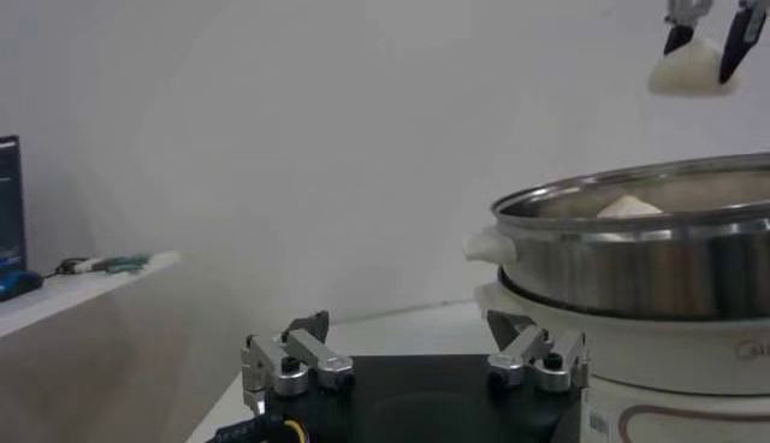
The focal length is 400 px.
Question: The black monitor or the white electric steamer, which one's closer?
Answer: white electric steamer

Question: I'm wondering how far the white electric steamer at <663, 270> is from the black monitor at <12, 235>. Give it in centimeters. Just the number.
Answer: 94.1

